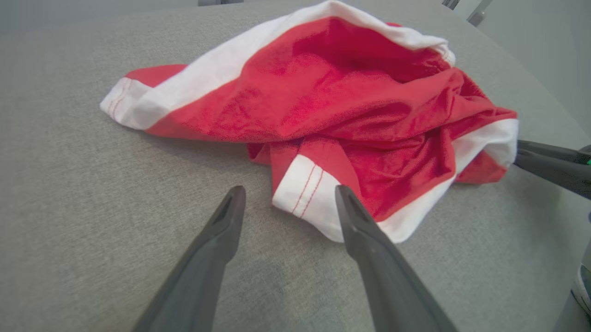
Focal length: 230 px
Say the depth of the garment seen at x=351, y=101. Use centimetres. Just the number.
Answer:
12.8
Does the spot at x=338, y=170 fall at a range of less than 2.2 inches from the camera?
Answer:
nope
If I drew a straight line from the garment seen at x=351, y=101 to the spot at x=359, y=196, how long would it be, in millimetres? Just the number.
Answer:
58
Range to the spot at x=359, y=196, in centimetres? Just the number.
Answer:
14.2
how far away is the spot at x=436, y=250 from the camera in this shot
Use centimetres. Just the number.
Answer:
16.5
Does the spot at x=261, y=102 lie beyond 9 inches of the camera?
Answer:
nope
